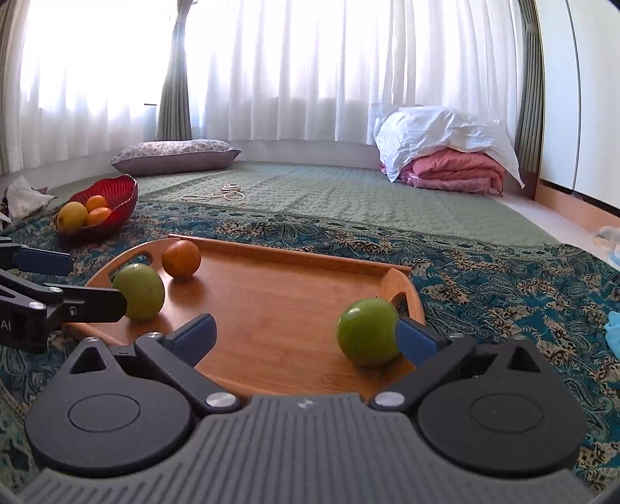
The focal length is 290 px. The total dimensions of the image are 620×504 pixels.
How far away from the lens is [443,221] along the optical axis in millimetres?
715

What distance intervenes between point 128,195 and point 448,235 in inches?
28.24

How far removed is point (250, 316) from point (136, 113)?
165.4 centimetres

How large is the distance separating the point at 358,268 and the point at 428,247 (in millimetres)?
208

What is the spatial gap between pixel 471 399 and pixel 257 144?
1791 mm

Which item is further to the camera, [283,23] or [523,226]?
[283,23]

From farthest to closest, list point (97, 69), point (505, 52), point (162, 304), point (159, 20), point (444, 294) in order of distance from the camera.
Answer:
point (159, 20) → point (505, 52) → point (97, 69) → point (444, 294) → point (162, 304)

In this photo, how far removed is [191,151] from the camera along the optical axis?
1273 mm

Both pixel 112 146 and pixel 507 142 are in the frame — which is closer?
pixel 507 142

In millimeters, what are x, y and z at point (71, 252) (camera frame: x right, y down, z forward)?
(-431, 9, 398)

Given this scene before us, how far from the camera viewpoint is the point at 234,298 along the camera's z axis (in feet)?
1.041

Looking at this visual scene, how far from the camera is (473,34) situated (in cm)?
112.6

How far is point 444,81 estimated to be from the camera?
1.327 m

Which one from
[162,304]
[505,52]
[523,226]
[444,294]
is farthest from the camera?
[505,52]

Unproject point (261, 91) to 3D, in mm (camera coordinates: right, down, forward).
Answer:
(-274, -931, 1538)

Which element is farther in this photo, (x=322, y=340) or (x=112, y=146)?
(x=112, y=146)

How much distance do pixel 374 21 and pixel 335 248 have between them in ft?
5.024

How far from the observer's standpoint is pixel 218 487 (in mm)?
32

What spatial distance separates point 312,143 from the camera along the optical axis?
1617mm

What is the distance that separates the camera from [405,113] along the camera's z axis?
126.0 cm

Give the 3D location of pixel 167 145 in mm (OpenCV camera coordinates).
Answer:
(-707, -519, 1283)

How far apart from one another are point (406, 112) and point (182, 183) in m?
1.085

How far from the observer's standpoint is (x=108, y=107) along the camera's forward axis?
1.133 m
